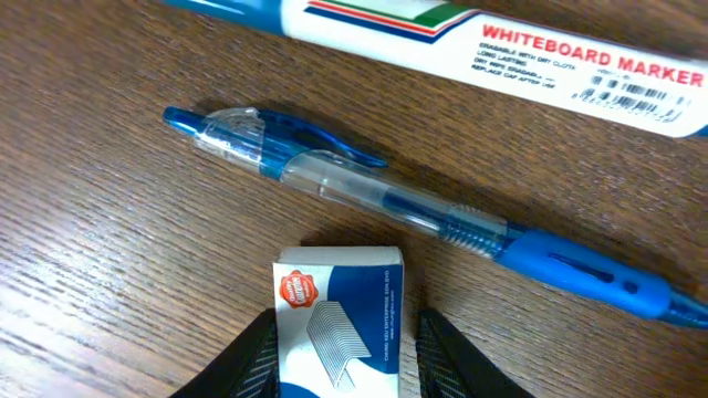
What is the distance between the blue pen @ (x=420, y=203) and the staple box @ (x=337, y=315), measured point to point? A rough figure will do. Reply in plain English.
A string stretched from the blue pen @ (x=420, y=203) to the staple box @ (x=337, y=315) would measure 3 cm.
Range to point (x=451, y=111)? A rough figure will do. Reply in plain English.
The range from the camera to point (x=451, y=111) is 9 cm.
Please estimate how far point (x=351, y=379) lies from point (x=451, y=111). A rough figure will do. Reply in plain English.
The straight-line distance between point (x=351, y=379) and point (x=451, y=111) is 7 cm.
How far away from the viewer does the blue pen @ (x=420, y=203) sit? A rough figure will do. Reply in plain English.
The z-distance from the camera to the blue pen @ (x=420, y=203) is 9 cm.
